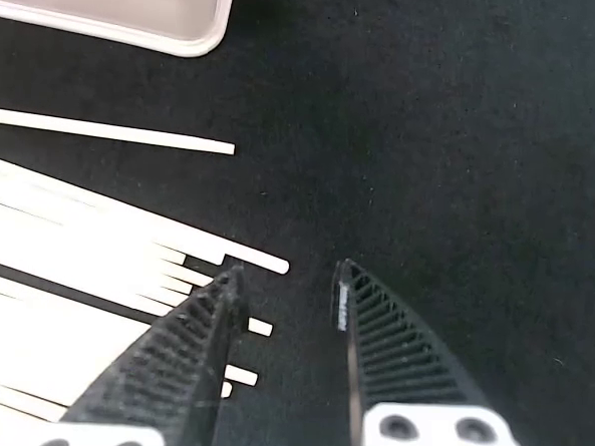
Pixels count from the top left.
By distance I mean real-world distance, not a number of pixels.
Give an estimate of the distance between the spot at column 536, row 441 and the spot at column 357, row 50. 7.5 inches
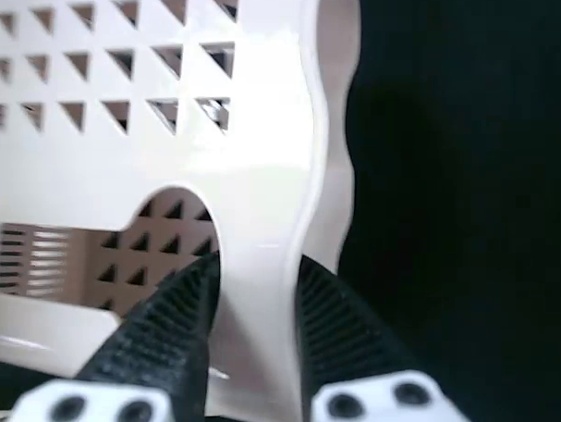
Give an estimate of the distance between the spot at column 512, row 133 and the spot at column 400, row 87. 2.2 inches
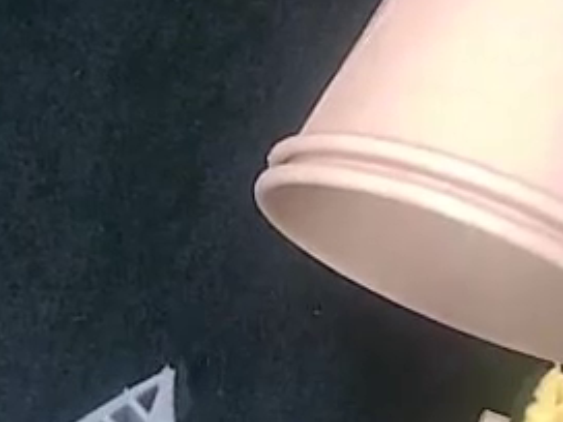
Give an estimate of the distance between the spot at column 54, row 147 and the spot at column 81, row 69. 0.7 inches
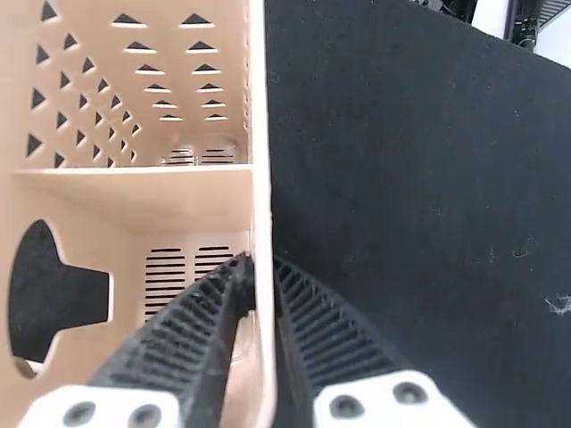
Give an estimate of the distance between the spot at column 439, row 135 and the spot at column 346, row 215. 3.6 inches
